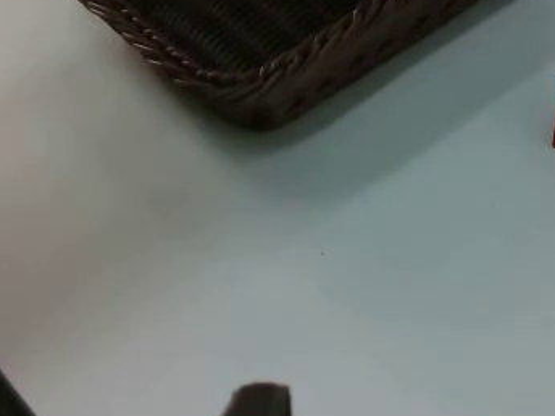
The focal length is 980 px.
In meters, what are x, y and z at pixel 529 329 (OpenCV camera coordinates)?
(0.115, 0.056, 0.446)

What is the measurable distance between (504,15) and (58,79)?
268 mm

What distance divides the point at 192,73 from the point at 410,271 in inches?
5.65

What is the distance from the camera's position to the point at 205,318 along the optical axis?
46.6 cm

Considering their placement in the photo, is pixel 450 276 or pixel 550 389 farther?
pixel 450 276

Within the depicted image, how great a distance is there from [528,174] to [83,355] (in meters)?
0.239

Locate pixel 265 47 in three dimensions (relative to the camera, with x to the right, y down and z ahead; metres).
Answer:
(-0.007, -0.094, 0.573)

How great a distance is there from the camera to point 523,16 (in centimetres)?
58.6

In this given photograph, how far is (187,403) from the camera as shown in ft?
1.435

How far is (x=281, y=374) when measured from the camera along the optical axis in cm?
44.3

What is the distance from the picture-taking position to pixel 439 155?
519 mm

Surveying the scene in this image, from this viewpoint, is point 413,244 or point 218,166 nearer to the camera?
point 413,244

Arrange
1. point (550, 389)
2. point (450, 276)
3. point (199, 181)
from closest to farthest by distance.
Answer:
point (550, 389), point (450, 276), point (199, 181)

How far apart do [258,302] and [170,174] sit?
0.098 meters

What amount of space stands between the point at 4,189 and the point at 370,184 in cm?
19.3

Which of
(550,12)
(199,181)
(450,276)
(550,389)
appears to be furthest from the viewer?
(550,12)

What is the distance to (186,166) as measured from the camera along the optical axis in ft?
1.737

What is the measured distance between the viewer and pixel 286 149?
532mm

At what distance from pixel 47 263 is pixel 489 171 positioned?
0.229m

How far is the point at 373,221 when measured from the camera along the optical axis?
19.46 inches

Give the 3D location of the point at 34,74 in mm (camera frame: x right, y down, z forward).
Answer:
(-142, -78, 587)

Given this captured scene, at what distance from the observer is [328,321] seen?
458mm

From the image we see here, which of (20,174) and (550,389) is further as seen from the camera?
(20,174)
